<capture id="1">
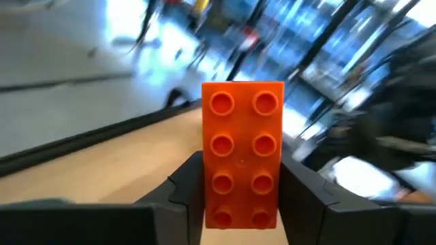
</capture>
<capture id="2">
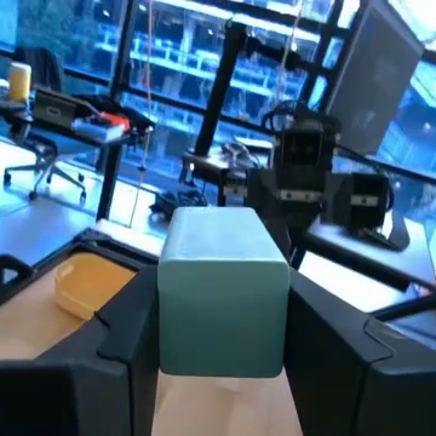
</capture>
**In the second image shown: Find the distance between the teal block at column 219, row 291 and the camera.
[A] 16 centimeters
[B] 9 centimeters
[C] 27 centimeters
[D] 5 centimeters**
B

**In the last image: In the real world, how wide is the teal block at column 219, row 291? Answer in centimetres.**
3 centimeters.

